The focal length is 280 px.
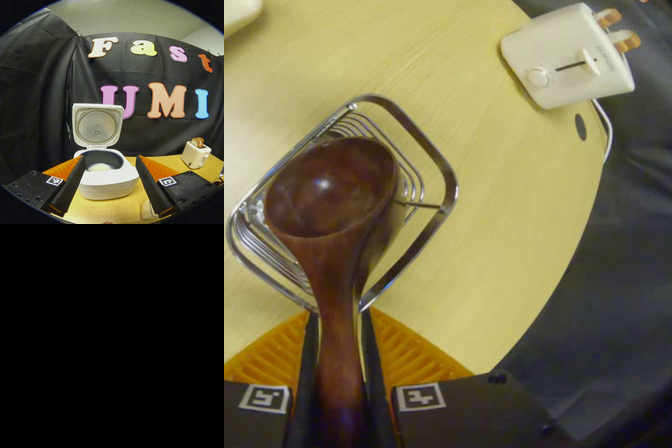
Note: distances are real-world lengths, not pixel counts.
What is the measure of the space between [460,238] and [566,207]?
24.1 cm

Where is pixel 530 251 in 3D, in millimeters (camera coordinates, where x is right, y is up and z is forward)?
(117, -42, 365)

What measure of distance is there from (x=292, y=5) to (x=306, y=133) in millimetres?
150

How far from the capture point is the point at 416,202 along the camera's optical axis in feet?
0.78

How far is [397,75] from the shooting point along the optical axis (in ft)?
0.69

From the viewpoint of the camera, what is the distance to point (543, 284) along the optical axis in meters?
0.41

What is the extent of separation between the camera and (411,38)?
21.3cm

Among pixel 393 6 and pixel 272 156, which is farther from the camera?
pixel 393 6

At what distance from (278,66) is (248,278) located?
0.19 meters

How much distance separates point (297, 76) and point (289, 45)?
1.44 inches

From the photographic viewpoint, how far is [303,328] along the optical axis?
10.3cm

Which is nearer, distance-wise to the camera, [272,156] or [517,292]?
[272,156]

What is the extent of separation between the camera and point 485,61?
0.910 ft

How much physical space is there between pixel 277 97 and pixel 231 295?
17.7cm

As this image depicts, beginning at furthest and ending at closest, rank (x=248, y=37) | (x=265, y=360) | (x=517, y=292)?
(x=517, y=292) → (x=248, y=37) → (x=265, y=360)

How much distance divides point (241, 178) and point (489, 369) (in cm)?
45.1

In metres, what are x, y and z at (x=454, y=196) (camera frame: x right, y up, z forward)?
(0.007, 0.030, 0.263)

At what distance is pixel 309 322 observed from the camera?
109mm

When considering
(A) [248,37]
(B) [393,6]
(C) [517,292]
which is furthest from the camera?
(C) [517,292]

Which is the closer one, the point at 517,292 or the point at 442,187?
the point at 442,187

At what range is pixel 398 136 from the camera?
0.711 ft

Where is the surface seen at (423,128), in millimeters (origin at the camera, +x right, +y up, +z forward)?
(-18, 96, 231)

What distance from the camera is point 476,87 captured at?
0.27 m
